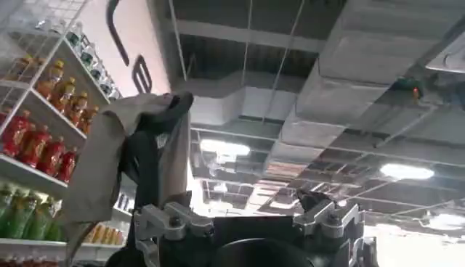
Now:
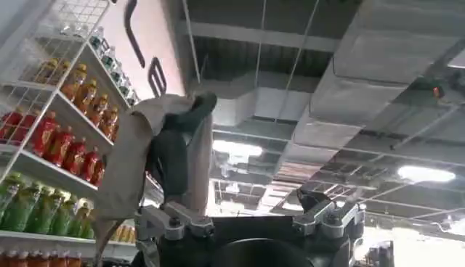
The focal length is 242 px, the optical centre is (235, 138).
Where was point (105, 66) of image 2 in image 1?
[84, 63]
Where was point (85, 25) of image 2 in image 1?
[62, 20]
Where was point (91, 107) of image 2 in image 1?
[70, 105]
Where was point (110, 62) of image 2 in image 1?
[90, 59]
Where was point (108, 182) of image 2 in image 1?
[78, 184]
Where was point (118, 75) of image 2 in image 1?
[98, 72]
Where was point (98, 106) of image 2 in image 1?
[77, 104]
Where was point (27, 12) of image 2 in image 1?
out of view
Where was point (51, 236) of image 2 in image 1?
[26, 241]
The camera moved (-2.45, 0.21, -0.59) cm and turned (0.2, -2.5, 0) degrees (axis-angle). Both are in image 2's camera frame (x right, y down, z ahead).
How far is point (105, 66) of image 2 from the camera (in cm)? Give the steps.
Match in image 1: (84, 63)
Lens distortion: small
With the camera's turn undone = (84, 63) rotated by (-0.2, 2.5, 0) degrees = (98, 66)
Parallax in x = 98 - 105 = -7 px, too small to triangulate
Estimated depth ≈ 102.7 cm
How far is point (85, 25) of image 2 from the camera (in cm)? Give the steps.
Match in image 1: (62, 20)
Lens distortion: small
With the camera's turn undone = (62, 20) rotated by (-0.2, 2.5, 0) degrees = (78, 24)
Parallax in x = 78 - 85 = -7 px, too small to triangulate
Estimated depth ≈ 100.2 cm
